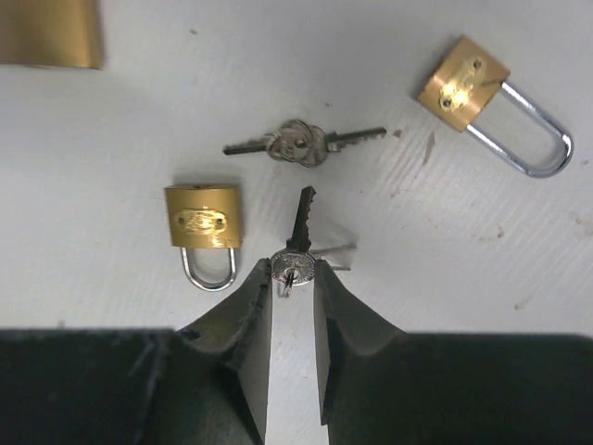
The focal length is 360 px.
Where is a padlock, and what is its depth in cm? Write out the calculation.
Position in the image: (205, 212)
Opposite edges: (171, 240), (241, 234)
Span in pixels = √((241 - 171)² + (240 - 234)²) = 70 px
Physical span ≈ 3.7 cm
Distance from the camera = focal length × physical span / span in pixels = 360 × 3.7 / 70 = 19.0 cm
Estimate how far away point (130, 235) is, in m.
0.197
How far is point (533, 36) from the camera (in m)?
0.150
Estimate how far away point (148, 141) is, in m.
0.180
